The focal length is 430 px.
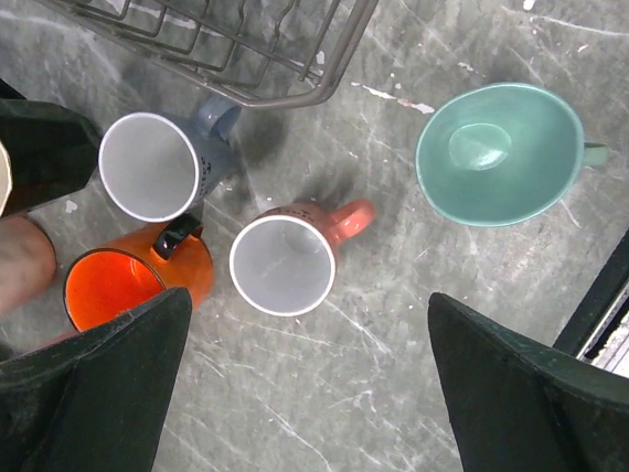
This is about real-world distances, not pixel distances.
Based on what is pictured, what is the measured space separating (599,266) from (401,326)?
0.158 m

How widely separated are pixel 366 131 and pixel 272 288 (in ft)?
0.448

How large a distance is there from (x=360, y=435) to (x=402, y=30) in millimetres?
350

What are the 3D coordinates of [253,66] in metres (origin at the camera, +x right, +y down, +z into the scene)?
(-0.046, -0.128, 0.328)

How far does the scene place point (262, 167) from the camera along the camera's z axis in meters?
0.349

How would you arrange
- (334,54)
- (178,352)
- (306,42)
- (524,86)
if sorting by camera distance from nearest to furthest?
1. (178,352)
2. (334,54)
3. (524,86)
4. (306,42)

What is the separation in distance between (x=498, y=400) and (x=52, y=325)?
18.08 inches

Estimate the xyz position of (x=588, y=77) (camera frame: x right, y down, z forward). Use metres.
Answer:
(0.185, -0.107, 0.292)

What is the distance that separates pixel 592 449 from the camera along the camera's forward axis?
0.069 meters

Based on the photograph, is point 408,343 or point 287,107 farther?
point 408,343

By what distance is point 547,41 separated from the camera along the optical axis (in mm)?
290

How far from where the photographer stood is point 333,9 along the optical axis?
1.003ft

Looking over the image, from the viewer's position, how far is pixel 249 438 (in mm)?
431

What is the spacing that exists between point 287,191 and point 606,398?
29.7 cm

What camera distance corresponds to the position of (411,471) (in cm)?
40.9

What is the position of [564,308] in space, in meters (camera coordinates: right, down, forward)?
(0.197, 0.057, 0.339)

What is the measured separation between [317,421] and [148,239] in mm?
236

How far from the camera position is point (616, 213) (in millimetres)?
313

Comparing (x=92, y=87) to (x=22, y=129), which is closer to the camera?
(x=22, y=129)

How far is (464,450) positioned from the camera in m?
0.116

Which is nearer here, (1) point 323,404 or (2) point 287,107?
(2) point 287,107

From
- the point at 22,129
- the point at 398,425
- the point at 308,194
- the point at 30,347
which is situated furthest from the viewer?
the point at 30,347

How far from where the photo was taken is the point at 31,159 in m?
0.278
